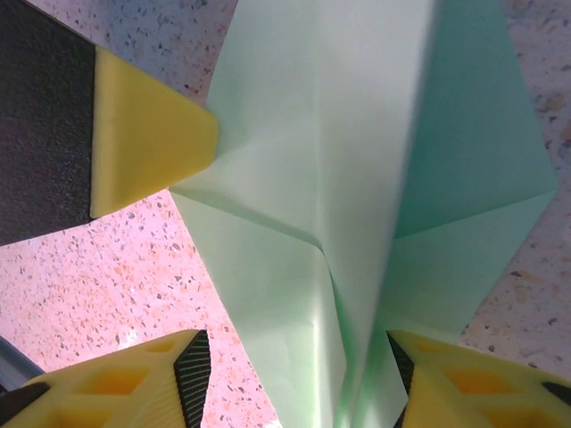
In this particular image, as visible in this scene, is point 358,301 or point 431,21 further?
point 358,301

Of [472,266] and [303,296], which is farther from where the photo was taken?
[303,296]

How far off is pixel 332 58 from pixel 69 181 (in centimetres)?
7.6

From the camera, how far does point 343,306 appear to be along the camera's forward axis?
11.3 cm

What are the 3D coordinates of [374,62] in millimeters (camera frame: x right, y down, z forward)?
(24, -43, 96)

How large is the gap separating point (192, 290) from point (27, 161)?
0.095 metres

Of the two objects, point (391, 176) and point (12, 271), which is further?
point (12, 271)

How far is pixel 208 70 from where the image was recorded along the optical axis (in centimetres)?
12.6

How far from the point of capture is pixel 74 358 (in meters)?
0.215

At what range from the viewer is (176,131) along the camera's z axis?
0.087 m

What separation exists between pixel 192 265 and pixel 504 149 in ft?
0.390

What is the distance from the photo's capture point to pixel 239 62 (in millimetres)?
110

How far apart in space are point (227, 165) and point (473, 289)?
83 millimetres

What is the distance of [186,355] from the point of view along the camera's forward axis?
7.6cm

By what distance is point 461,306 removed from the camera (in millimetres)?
97

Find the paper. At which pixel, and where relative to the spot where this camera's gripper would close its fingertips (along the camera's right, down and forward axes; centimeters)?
(339, 169), offset (1.5, -4.9, 1.3)

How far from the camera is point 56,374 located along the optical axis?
6.6cm

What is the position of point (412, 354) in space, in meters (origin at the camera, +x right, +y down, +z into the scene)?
(0.026, 0.029, 0.073)
